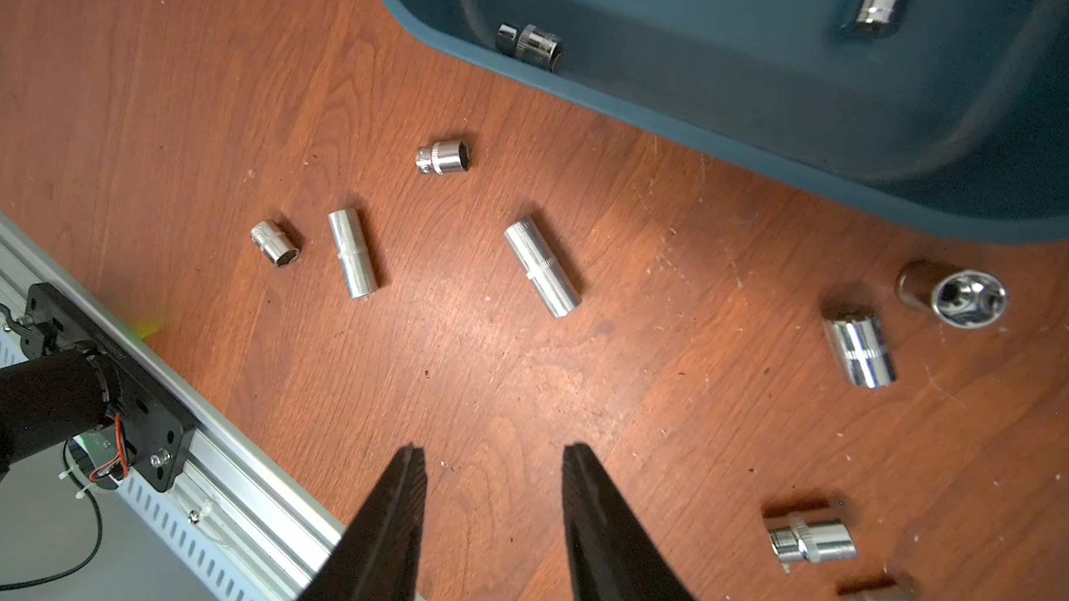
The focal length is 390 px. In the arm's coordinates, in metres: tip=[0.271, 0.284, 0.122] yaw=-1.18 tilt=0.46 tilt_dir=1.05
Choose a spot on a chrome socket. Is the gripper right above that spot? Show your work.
Chrome socket: at (267, 236)
Going straight down, the gripper lands at: (567, 332)
Error right in the picture ≈ -0.185 m
Error up in the picture ≈ 0.042 m
Picture right, in the arm's axes = (cos(yaw), sin(yaw)) = (cos(-1.18), sin(-1.18)) = (0.381, -0.925)
Picture up, in the arm's axes = (-sin(yaw), cos(yaw)) = (0.925, 0.381)
Move = error right × picture right + error up × picture up = -0.185 × (0.381, -0.925) + 0.042 × (0.925, 0.381) = (-0.032, 0.187) m
Goal = tip + move = (0.271, 0.284) + (-0.032, 0.187) = (0.239, 0.471) m
Distance to move = √((-0.032)² + 0.187²) = 0.190 m
Lined up (within 0.02 m)? 0.190 ≥ 0.02, so no
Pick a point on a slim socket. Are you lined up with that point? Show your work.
Slim socket: at (349, 239)
Going straight down, the gripper lands at: (567, 332)
Error right in the picture ≈ -0.121 m
Error up in the picture ≈ 0.042 m
Picture right, in the arm's axes = (cos(yaw), sin(yaw)) = (cos(-1.18), sin(-1.18)) = (0.381, -0.925)
Picture up, in the arm's axes = (-sin(yaw), cos(yaw)) = (0.925, 0.381)
Move = error right × picture right + error up × picture up = -0.121 × (0.381, -0.925) + 0.042 × (0.925, 0.381) = (-0.007, 0.128) m
Goal = tip + move = (0.271, 0.284) + (-0.007, 0.128) = (0.264, 0.412) m
Distance to move = √((-0.007)² + 0.128²) = 0.128 m
Lined up (within 0.02 m)? 0.128 ≥ 0.02, so no
